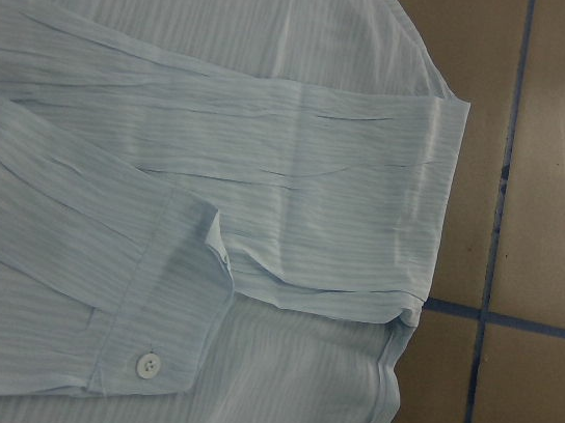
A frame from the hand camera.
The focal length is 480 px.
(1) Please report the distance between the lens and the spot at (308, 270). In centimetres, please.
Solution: Close to 30.6 cm.
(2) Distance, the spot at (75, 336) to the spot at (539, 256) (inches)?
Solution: About 16.7 in, straight-line.
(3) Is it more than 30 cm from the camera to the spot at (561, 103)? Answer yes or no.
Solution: Yes.
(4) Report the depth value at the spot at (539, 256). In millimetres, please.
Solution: Roughly 472 mm from the viewpoint.
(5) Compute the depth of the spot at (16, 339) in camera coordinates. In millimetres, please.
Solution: The depth is 216 mm.
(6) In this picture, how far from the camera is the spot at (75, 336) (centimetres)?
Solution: That's 23.0 cm.
